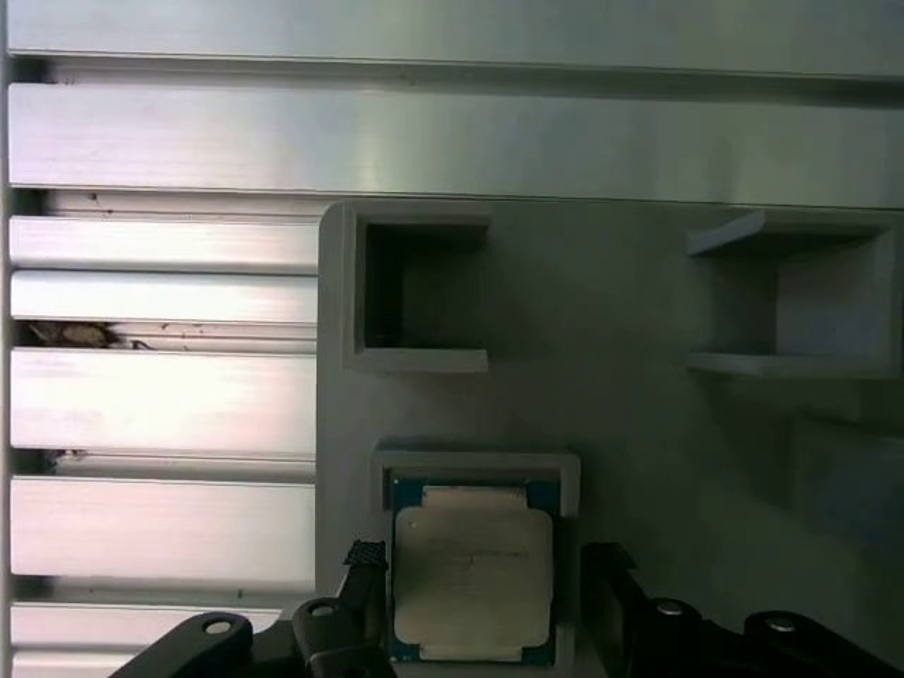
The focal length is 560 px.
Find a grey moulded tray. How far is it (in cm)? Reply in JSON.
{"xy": [808, 290], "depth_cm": 14.7}
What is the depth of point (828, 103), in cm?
16.9
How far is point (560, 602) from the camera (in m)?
0.155
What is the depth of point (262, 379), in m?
0.170
